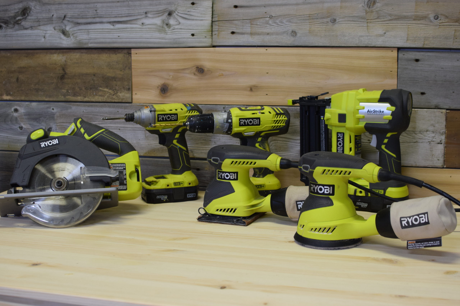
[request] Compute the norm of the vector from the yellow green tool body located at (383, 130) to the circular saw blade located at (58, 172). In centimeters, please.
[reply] around 65.8 cm
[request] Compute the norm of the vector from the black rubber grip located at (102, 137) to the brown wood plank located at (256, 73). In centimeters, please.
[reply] around 39.4 cm
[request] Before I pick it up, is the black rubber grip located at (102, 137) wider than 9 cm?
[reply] no
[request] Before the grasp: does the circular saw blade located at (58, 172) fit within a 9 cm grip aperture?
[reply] no
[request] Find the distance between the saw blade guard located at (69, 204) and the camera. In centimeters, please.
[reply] around 118.6 cm
